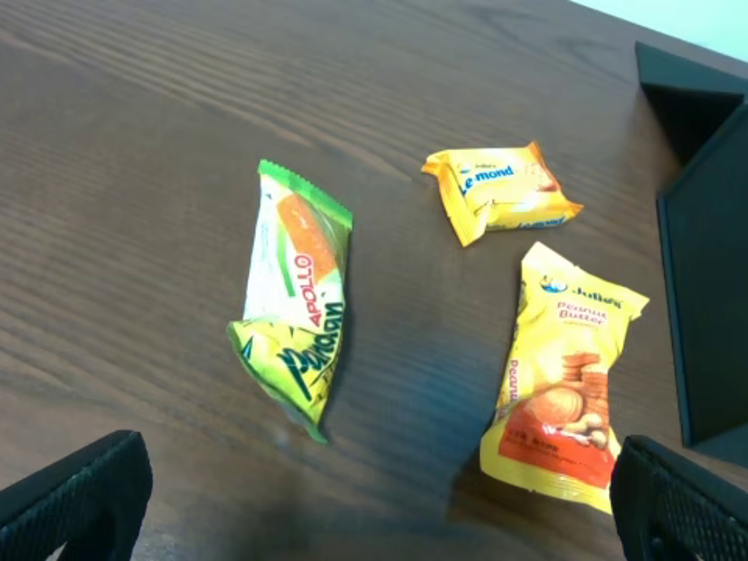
Check whether the end effector's approach axis comes within 20 millimetres of the green packet at pixel (285, 335). Return a boolean. False
teleop check: sideways distance from claw to the yellow packet at pixel (549, 441)? No need to be exact. Right 68 millimetres
What forward distance along the gripper's axis separates the fingertips from the yellow packet at pixel (549, 441)? No need to be exact. 80 millimetres
What's the forward offset of the green packet at pixel (285, 335) from the fingertips along the tool axis? No need to be exact. 96 millimetres
